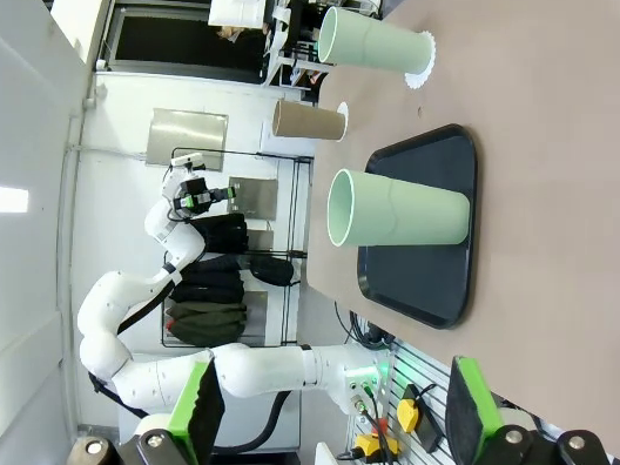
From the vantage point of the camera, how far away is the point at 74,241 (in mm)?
3848

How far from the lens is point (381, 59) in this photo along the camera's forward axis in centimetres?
58.6

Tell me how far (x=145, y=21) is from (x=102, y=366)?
4387 millimetres

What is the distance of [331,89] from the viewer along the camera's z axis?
108.9 centimetres

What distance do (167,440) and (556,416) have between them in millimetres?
365

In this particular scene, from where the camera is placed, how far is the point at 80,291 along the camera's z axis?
385.6cm

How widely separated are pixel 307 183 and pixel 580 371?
421.0 centimetres

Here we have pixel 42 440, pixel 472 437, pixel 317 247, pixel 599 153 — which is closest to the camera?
pixel 472 437

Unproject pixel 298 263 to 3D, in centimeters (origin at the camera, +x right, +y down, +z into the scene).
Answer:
(-11.2, 31.0, 424.0)

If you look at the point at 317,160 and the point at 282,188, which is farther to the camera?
the point at 282,188

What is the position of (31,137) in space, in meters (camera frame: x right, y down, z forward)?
(-2.127, -0.740, 2.719)

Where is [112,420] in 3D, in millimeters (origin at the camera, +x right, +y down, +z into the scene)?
(-2125, 1977, 3897)

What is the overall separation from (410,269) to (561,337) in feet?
1.01

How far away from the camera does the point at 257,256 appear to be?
3.98 metres

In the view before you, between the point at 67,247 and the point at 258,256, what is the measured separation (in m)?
1.89

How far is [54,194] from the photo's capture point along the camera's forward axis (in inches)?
131.56

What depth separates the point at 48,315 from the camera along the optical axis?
325.3 centimetres

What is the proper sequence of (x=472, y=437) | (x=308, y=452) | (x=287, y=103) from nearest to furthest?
(x=472, y=437) → (x=287, y=103) → (x=308, y=452)

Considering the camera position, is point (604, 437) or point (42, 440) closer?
point (604, 437)

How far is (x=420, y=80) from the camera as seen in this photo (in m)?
0.63

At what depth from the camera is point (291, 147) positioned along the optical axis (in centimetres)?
424.1

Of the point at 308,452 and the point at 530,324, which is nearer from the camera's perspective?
the point at 530,324

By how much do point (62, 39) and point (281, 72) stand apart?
1.97 metres
